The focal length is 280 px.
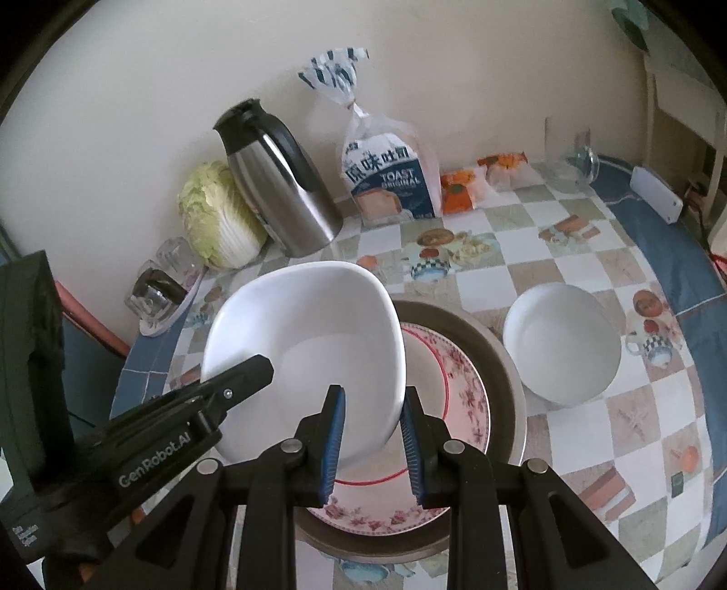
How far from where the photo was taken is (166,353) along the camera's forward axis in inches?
18.47

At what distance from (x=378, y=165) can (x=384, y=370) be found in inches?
12.15

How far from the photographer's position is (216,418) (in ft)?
0.315

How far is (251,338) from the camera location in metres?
0.164

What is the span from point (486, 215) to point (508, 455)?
338mm

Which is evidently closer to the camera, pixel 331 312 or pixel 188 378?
pixel 331 312

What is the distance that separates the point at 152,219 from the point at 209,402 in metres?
0.755

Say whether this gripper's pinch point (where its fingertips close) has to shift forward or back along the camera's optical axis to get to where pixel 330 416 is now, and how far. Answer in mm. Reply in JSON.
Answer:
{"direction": "back", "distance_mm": 34}

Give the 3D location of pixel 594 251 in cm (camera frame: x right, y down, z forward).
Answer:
(29.9, -9.1, 27.2)

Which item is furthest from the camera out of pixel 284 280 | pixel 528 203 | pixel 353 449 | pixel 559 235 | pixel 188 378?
pixel 188 378

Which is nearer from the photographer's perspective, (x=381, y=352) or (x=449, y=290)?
(x=381, y=352)

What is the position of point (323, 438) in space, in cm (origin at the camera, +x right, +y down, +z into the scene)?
(-1.4, 3.8, 8.4)

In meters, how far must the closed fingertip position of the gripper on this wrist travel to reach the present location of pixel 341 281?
0.061

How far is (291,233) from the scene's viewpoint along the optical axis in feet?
1.406

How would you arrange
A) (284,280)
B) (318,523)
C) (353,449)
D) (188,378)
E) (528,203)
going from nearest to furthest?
(353,449), (284,280), (318,523), (528,203), (188,378)

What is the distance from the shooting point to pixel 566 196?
1.111 feet

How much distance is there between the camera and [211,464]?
0.066 m

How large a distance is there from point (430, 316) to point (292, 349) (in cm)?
12.4

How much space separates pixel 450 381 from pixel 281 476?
7.25 inches

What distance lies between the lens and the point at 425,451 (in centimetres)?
7.8

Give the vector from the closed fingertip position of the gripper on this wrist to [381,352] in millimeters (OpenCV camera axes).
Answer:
(5, -21, 7)

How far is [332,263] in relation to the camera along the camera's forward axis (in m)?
0.142

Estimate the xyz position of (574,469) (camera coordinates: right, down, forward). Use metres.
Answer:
(0.183, 0.133, 0.170)

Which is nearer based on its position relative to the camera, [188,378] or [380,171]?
[380,171]

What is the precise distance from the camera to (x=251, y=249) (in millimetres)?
477

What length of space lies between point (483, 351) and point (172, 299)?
622 millimetres

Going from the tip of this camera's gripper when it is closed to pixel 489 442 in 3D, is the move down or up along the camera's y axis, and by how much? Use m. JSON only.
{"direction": "down", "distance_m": 0.050}
